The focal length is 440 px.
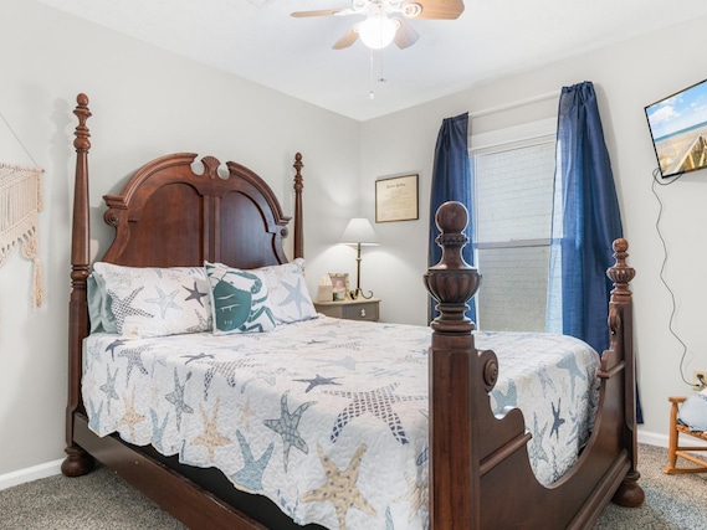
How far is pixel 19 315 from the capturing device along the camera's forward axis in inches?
89.8

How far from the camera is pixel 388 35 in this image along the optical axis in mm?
2068

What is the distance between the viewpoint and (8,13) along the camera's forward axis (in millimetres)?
2268

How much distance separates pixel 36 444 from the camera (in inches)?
91.6

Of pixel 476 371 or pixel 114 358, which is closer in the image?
pixel 476 371

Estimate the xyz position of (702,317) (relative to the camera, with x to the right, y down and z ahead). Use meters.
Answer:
(2.01, 0.30, 2.55)

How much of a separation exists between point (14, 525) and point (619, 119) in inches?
152

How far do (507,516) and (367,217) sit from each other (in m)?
3.33

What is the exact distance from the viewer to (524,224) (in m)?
3.34

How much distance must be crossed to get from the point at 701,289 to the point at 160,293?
3.02 meters

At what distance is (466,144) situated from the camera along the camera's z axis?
3502 millimetres

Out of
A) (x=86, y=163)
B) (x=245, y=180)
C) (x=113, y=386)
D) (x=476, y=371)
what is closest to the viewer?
(x=476, y=371)

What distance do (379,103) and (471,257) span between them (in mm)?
1562

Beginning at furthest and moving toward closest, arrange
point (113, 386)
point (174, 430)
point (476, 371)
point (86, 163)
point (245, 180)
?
point (245, 180)
point (86, 163)
point (113, 386)
point (174, 430)
point (476, 371)

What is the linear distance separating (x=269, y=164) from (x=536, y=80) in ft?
6.79

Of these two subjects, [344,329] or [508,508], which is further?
[344,329]

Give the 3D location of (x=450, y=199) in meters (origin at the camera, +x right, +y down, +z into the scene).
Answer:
(0.77, -0.52, 3.54)

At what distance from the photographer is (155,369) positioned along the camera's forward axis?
178cm

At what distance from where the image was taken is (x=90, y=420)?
217 centimetres

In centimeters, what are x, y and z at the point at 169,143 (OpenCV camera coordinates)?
(-119, -79, 289)

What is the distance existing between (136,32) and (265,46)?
77 cm

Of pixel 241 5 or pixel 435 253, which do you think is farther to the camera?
pixel 435 253

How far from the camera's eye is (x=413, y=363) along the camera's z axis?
1.63 m
